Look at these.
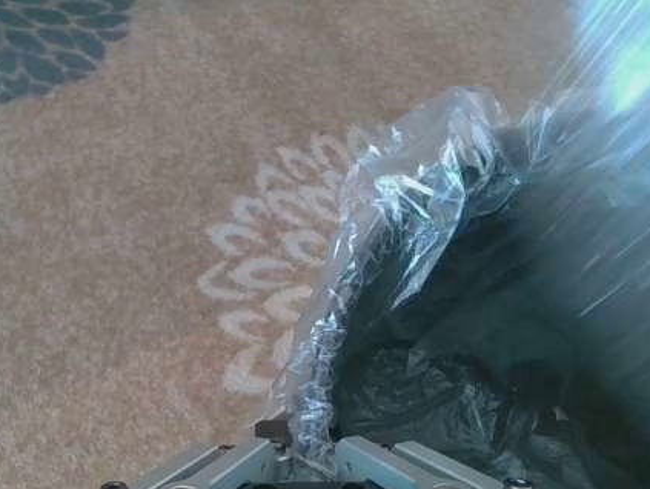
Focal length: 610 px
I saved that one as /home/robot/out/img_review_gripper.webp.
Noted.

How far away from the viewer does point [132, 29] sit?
730 mm
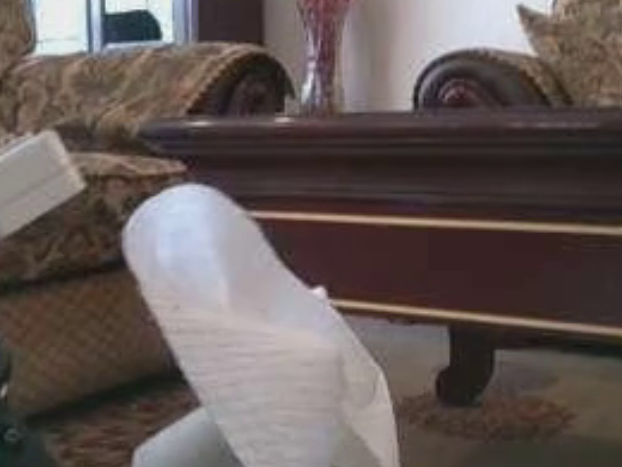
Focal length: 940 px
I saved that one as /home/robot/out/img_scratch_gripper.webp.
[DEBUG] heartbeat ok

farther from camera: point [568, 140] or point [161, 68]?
point [161, 68]
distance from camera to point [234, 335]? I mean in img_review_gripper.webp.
537 mm
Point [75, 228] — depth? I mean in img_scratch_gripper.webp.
1443 mm
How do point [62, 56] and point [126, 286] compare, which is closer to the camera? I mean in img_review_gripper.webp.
point [126, 286]
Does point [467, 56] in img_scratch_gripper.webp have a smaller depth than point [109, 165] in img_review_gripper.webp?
no
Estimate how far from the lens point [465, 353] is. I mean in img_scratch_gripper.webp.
1699 mm
